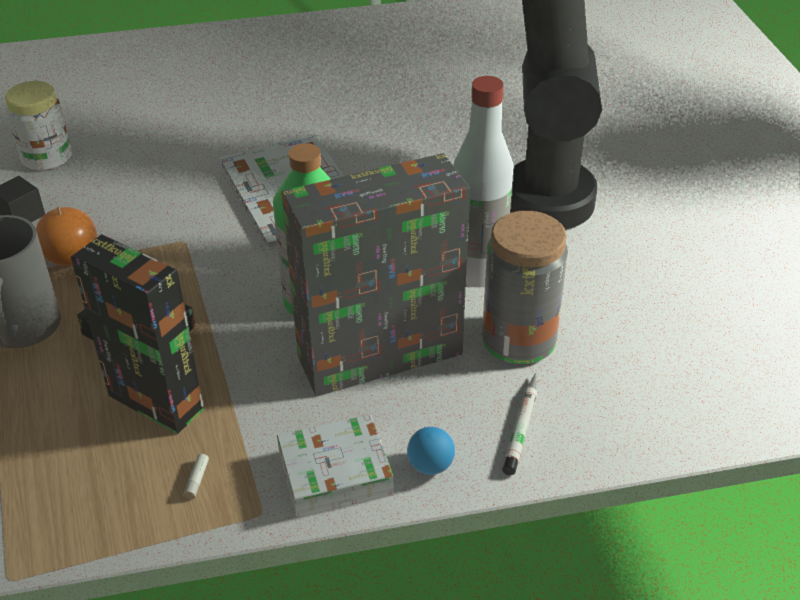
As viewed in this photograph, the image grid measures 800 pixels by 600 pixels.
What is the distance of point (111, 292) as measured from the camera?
3.040 feet

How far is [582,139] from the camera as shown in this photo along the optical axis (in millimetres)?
1191

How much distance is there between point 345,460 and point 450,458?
0.303 ft

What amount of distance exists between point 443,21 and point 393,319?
28.52 inches

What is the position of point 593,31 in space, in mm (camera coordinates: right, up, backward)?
(280, 388, -1574)

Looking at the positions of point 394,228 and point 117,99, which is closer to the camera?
point 394,228

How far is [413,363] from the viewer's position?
106.9 cm

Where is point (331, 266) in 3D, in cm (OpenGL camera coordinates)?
(-6.0, 2.9, -94.8)

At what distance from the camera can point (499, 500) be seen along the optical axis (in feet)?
3.134

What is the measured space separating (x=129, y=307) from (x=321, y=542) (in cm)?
25.8

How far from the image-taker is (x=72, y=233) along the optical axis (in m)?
1.156

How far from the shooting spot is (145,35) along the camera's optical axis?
1.575 meters

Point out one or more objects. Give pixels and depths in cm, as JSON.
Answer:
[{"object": "box", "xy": [335, 465], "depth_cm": 95.1}, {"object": "ball", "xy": [431, 450], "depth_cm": 94.9}]

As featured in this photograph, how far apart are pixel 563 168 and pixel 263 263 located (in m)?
0.346

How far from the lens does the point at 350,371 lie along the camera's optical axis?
1042mm

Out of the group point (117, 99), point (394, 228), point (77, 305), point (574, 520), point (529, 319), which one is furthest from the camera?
point (574, 520)

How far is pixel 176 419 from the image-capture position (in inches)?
39.42

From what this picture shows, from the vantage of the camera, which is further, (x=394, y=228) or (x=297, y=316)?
(x=297, y=316)
